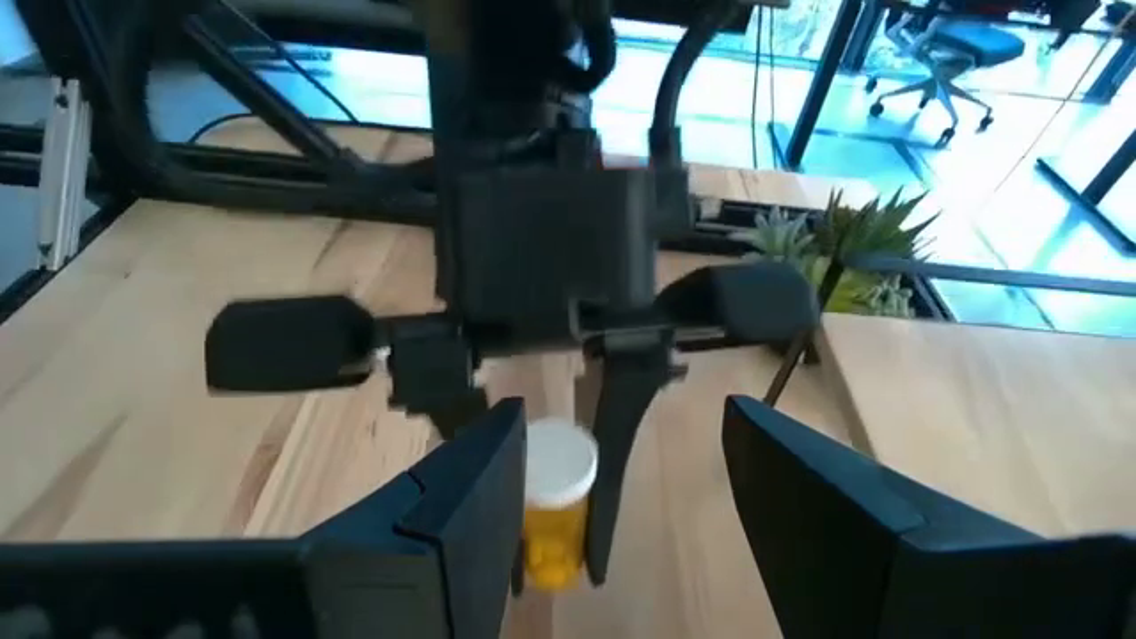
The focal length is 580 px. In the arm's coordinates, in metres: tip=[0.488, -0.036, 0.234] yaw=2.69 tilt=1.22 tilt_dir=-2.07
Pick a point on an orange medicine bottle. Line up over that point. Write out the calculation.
Orange medicine bottle: at (561, 460)
Spot straight below the gripper: below the image
Error right in the image ≈ -0.009 m
Error up in the image ≈ 0.030 m
Image right, in the arm's axes = (cos(yaw), sin(yaw)) = (cos(2.69), sin(2.69)) = (-0.900, 0.436)
Image up, in the arm's axes = (-sin(yaw), cos(yaw)) = (-0.436, -0.900)
Move = error right · image right + error up · image up = -0.009 · (-0.900, 0.436) + 0.030 · (-0.436, -0.900) = (-0.005, -0.031) m
Target = tip + move = (0.488, -0.036) + (-0.005, -0.031) = (0.483, -0.067) m
Length of the move = √((-0.005)² + (-0.031)²) = 0.031 m
Lined up before the move (within 0.02 m)? 0.031 ≥ 0.02, so no
